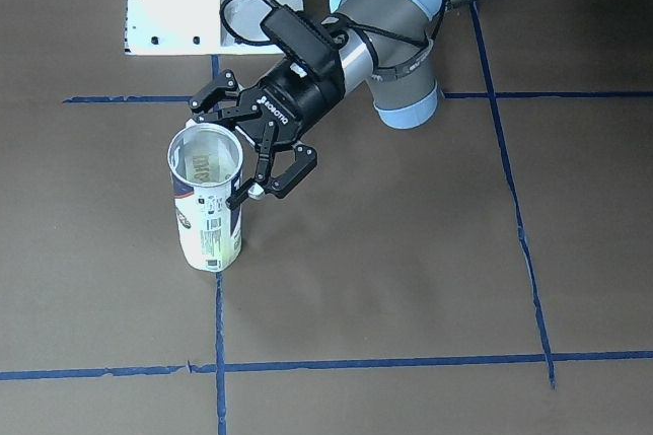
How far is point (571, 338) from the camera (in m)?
0.872
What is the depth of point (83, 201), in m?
0.921
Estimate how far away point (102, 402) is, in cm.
81.1
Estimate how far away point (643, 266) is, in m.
0.920
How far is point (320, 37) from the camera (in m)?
0.663
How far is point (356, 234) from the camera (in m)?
0.919
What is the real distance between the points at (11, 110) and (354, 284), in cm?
53.2
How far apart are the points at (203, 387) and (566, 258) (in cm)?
50.3
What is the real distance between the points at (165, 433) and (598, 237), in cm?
61.7
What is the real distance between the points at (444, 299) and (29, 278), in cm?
52.0
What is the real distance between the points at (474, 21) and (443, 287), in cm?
45.8
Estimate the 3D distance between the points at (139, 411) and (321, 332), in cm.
23.7
